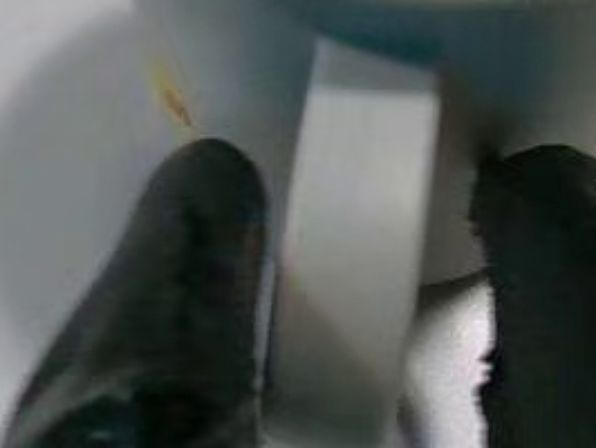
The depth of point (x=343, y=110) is 0.084 m.
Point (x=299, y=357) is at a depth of 0.080 m.
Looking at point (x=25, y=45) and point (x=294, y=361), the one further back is point (x=25, y=45).
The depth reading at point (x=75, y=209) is 0.156 m.
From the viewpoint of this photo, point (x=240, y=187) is 0.088 m away.
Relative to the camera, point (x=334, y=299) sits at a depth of 0.080 m.
